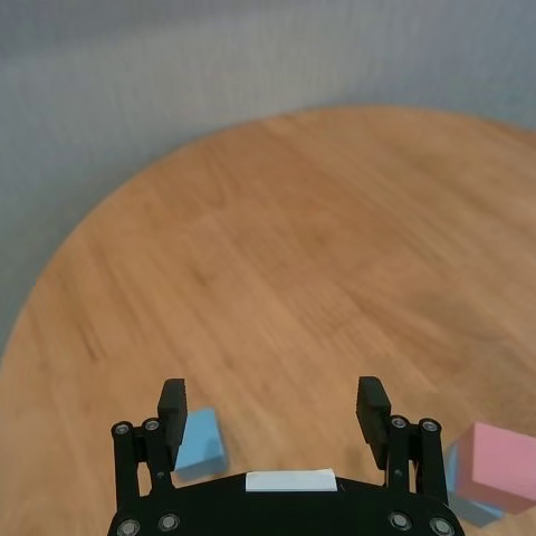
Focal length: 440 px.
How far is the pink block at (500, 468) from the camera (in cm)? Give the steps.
Physical size: about 3.7 cm
Edge pixels: (491, 503), (510, 431)
Size in pixels = sqrt((510 - 491)^2 + (503 - 431)^2) = 74 px
Depth = focal length * physical size / size in pixels = 440 * 3.7 / 74 = 22.0 cm
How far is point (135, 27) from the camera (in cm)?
40.5
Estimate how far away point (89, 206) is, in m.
0.54
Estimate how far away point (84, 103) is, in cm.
44.4
